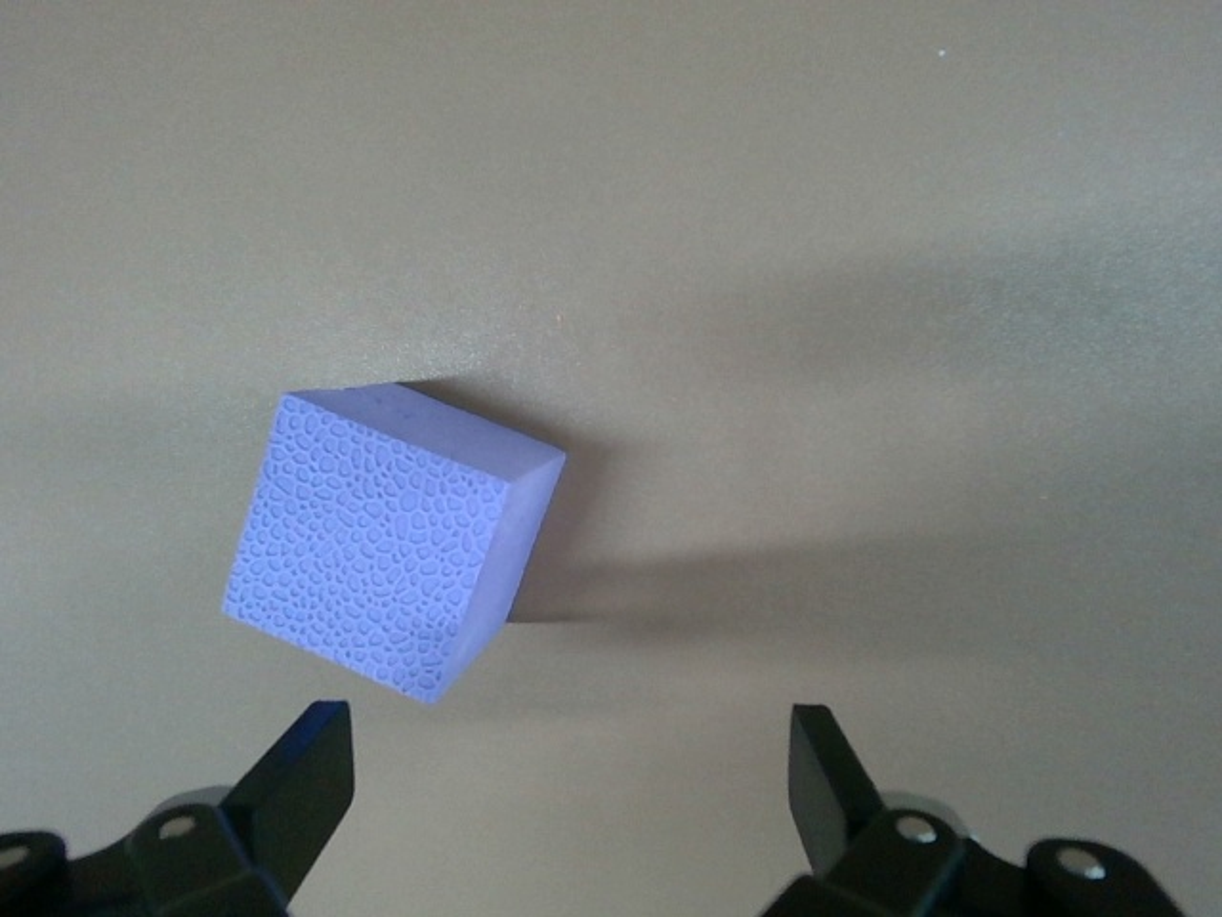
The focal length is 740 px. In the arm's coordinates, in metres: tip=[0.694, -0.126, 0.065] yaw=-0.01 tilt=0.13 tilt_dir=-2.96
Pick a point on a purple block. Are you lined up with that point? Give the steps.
Purple block: pixel (396, 507)
Where the gripper would land: (613, 639)
Offset right in the picture ≈ -0.041 m
Offset up in the picture ≈ 0.053 m
Picture right, in the arm's axes = (cos(yaw), sin(yaw)) = (cos(-0.01), sin(-0.01)) = (1.000, -0.010)
Picture up, in the arm's axes = (-sin(yaw), cos(yaw)) = (0.010, 1.000)
Move = offset right × picture right + offset up × picture up = -0.041 × (1.000, -0.010) + 0.053 × (0.010, 1.000) = (-0.040, 0.053) m
Target = tip + move = (0.694, -0.126) + (-0.040, 0.053) = (0.654, -0.073) m
Distance to move = √((-0.040)² + 0.053²) = 0.066 m
Lined up (within 0.02 m)? 0.066 ≥ 0.02, so no
